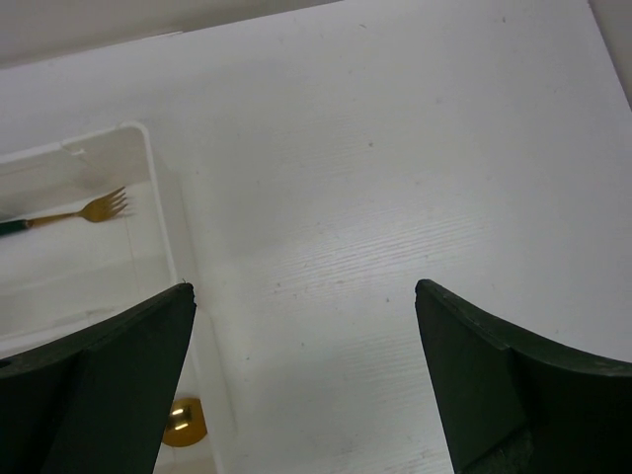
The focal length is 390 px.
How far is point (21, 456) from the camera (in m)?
0.065
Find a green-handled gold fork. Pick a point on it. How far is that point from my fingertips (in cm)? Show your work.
Where the fingertips would meet: pixel (304, 290), depth ≈ 14.9 cm
Green-handled gold fork: pixel (109, 206), depth ≈ 37.6 cm
Ahead = object depth - fingertip depth = 37.6 - 14.9 = 22.7 cm
Right of the fingertips ≈ -19.7 cm
Down from the fingertips ≈ -5.1 cm
Total distance = sqrt(ahead^2 + right^2 + down^2) = sqrt(22.7^2 + (-19.7)^2 + (-5.1)^2) = 30.5 cm
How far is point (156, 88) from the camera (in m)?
0.406
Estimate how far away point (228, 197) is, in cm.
38.1
